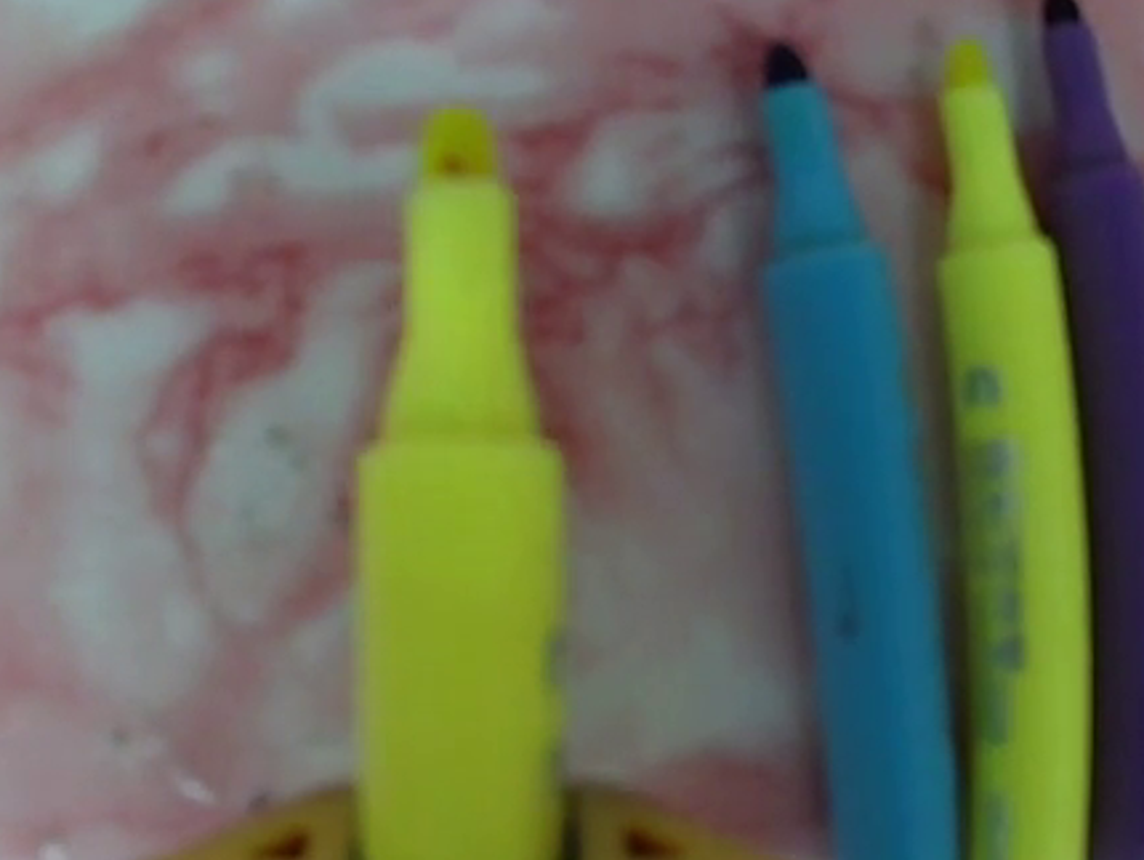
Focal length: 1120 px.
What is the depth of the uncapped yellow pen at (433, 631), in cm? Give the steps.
True span ~ 1.5 cm
Edges: (355, 631), (560, 631)
Span in the image = 560 - 355 = 205 px
Distance from the camera = focal length * true span / span in the image = 1120 * 1.5 / 205 = 8.2 cm
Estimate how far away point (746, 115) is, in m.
0.132
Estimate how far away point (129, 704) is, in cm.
12.5
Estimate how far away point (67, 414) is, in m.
0.130
